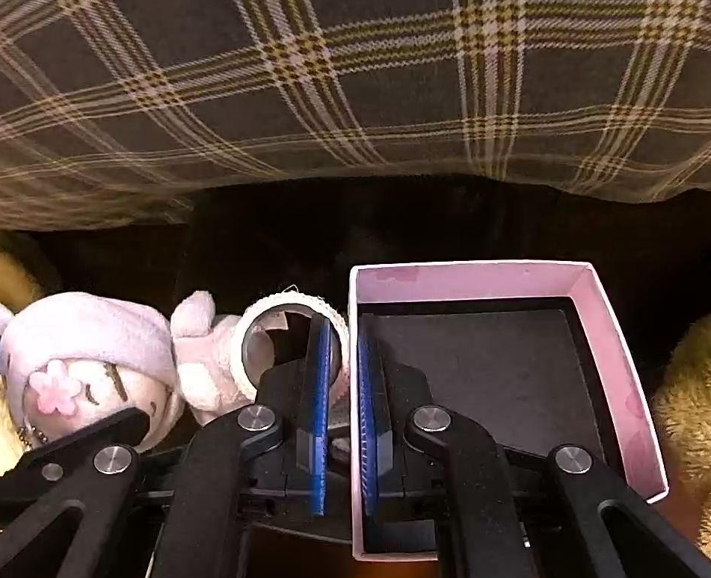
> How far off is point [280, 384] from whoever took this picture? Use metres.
0.09 metres from the camera.
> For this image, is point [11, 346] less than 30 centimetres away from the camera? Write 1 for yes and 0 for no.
1
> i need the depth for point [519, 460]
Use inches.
Its depth is about 3 inches.
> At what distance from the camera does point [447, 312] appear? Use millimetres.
It's roughly 135 millimetres from the lens.
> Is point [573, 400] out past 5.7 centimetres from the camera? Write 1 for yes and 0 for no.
1
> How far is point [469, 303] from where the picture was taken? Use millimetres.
That's 136 millimetres.
